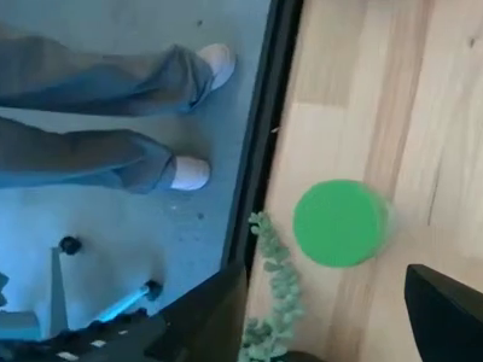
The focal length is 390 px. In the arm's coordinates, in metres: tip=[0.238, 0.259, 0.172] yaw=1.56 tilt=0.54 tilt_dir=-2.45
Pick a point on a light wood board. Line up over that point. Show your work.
Light wood board: at (459, 95)
Going straight down, the gripper lands at: (378, 258)
Gap right in the image: about 0.045 m
Gap up in the image: about 0.106 m
Image right, in the arm's axes = (cos(yaw), sin(yaw)) = (cos(1.56), sin(1.56)) = (0.011, 1.000)
Image up, in the arm's axes = (-sin(yaw), cos(yaw)) = (-1.000, 0.011)
Move = gap right * image right + gap up * image up = 0.045 * (0.011, 1.000) + 0.106 * (-1.000, 0.011) = (-0.106, 0.046) m
Target = tip + move = (0.238, 0.259) + (-0.106, 0.046) = (0.132, 0.305) m
Distance to move = sqrt((-0.106)^2 + 0.046^2) = 0.116 m
Lined up before moving (within 0.02 m)? 0.116 >= 0.02, so no
